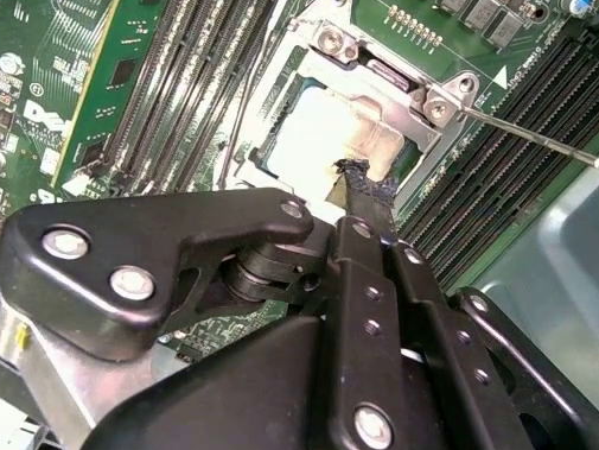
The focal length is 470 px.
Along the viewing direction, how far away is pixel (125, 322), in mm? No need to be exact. 66mm or so.
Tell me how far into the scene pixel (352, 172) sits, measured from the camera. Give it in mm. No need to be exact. Close to 166mm.
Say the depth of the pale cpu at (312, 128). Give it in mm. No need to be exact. About 176mm.
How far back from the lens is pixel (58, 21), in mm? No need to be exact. 172mm.
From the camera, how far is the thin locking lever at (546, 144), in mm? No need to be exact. It's about 178mm away.
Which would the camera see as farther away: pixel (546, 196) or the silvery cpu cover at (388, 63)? Pixel (546, 196) is further away.
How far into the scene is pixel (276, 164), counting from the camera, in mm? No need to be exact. About 185mm.
